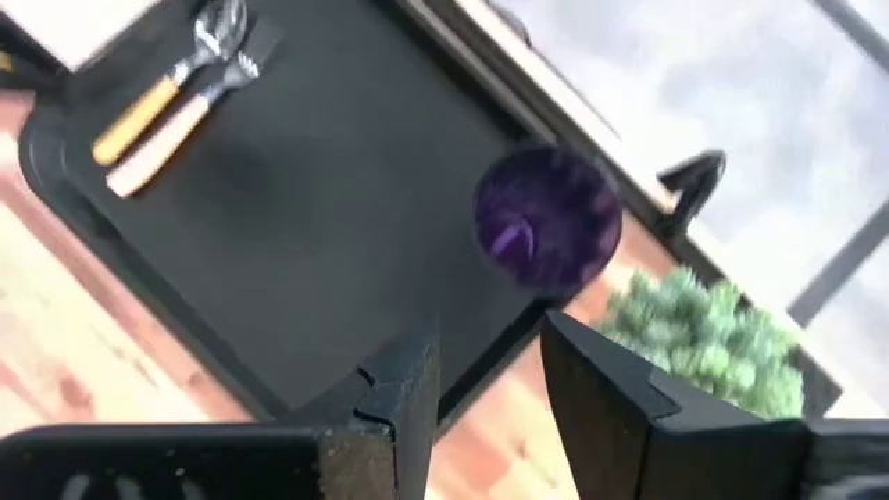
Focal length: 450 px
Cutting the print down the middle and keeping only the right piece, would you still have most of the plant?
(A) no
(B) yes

(B) yes

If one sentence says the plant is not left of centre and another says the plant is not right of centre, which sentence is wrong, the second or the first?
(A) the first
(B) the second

(B) the second

